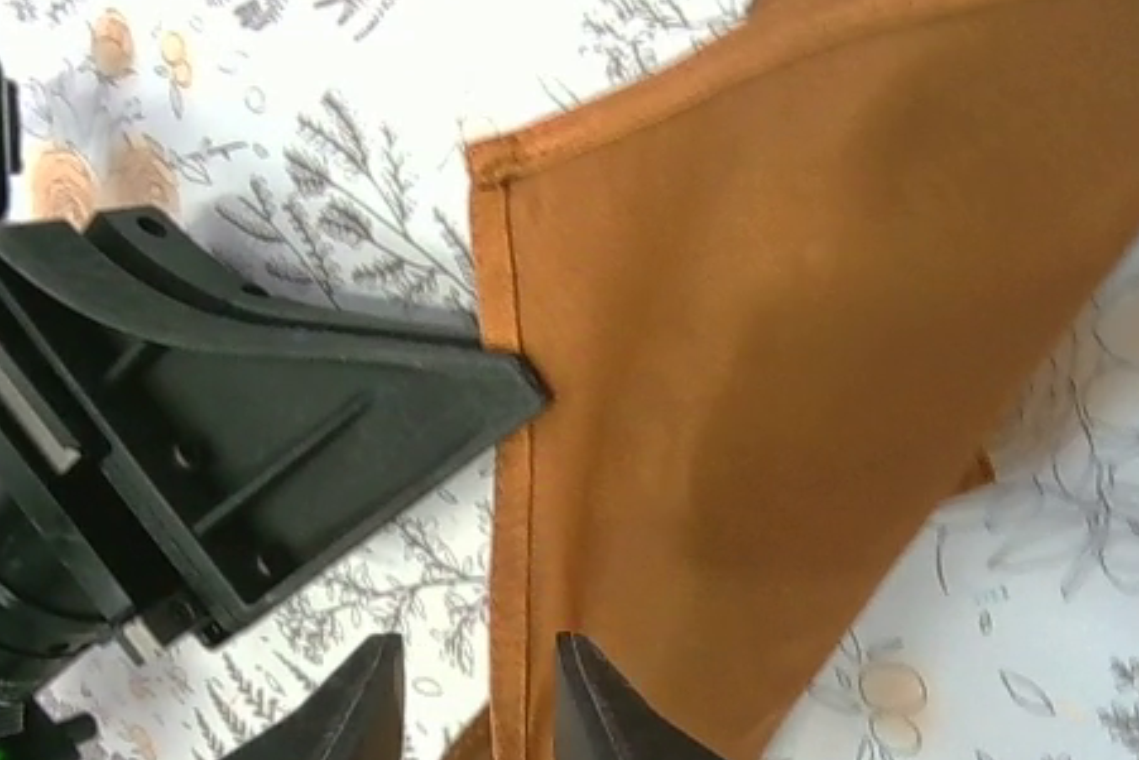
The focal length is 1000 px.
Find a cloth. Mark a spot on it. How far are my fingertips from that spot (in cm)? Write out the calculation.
Where the fingertips would meet: at (476, 654), depth ≈ 14.9 cm
Cloth: at (892, 180), depth ≈ 14.9 cm
Forward = object depth - fingertip depth = 14.9 - 14.9 = 0.0 cm
Right of the fingertips ≈ 6.3 cm
Down from the fingertips ≈ -7.1 cm
Total distance = √(forward² + right² + down²) = √(0.0² + 6.3² + (-7.1)²) = 9.5 cm
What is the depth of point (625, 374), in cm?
18.6
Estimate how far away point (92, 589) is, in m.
0.216
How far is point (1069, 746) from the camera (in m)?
0.178
